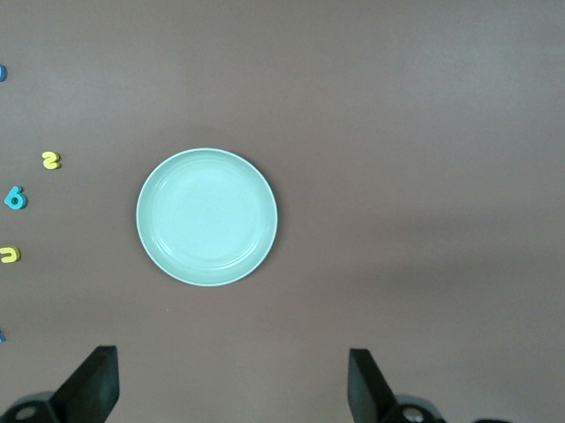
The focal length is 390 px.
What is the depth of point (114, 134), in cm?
55.4
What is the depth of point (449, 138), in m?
0.55
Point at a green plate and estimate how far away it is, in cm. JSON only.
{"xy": [207, 217], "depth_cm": 56.9}
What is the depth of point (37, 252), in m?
0.59
